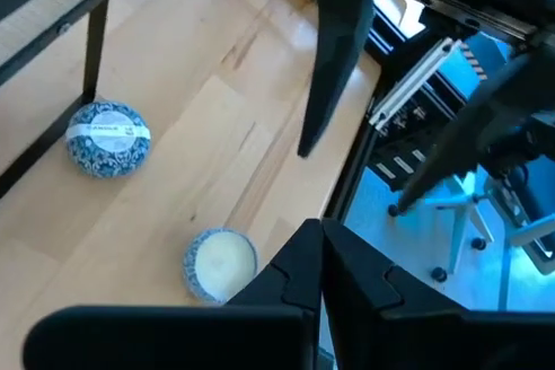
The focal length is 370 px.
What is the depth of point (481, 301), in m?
1.86
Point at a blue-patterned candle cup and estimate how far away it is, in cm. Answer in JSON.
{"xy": [106, 133], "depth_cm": 27.9}
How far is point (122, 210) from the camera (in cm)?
30.4
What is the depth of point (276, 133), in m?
0.41
